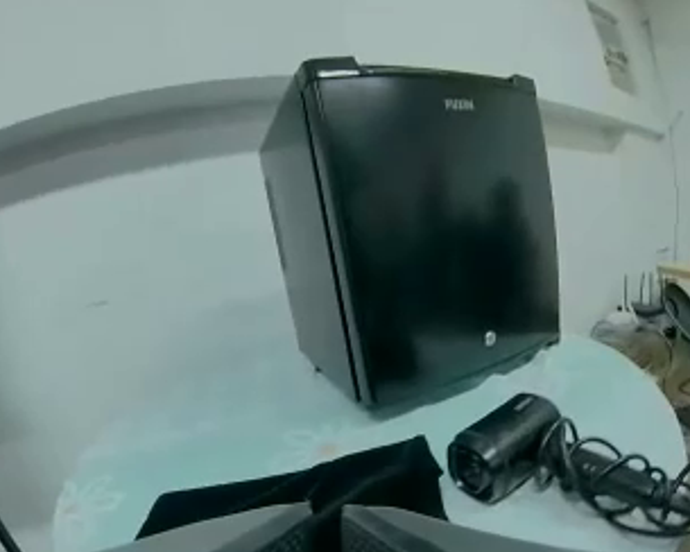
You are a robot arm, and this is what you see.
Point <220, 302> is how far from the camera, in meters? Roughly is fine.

0.95 m

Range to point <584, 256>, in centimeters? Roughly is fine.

162 cm

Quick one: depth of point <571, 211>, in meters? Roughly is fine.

1.56 m

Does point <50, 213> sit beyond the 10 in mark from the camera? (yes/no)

Yes

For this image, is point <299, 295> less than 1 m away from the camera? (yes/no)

Yes

